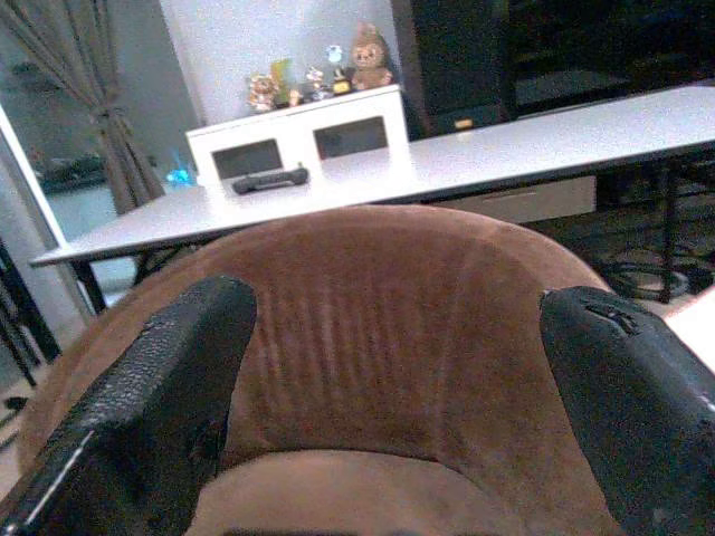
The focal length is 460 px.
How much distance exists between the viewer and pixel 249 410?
0.757 m

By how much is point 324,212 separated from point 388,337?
0.856 ft

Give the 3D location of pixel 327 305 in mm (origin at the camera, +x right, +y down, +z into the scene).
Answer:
(-50, 62, 718)

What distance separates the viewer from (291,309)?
735mm

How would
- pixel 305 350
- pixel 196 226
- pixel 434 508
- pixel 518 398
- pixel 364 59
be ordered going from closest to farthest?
pixel 518 398
pixel 434 508
pixel 305 350
pixel 196 226
pixel 364 59

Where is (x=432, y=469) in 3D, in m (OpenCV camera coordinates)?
(0.110, 0.305, 0.677)

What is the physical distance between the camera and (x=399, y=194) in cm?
85.0

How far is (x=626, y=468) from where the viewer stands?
0.069m

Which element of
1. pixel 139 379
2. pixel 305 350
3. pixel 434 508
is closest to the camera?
pixel 139 379

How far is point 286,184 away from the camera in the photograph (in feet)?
3.793

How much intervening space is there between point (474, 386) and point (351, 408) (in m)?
0.220

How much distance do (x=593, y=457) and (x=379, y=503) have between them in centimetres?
62.6

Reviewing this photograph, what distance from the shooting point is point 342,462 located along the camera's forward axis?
28.33 inches

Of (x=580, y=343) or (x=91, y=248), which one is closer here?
(x=580, y=343)

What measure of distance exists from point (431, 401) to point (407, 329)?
109 millimetres

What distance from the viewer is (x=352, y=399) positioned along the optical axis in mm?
711

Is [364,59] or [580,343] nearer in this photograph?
[580,343]

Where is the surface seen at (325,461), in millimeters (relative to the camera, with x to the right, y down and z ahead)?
(-55, 316, 730)

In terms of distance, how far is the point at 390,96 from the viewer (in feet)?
4.610

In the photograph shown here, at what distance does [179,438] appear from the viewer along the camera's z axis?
0.066 meters

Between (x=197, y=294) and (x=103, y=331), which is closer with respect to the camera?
(x=197, y=294)

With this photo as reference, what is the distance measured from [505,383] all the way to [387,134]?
108.3 cm

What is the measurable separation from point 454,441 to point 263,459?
1.097 ft
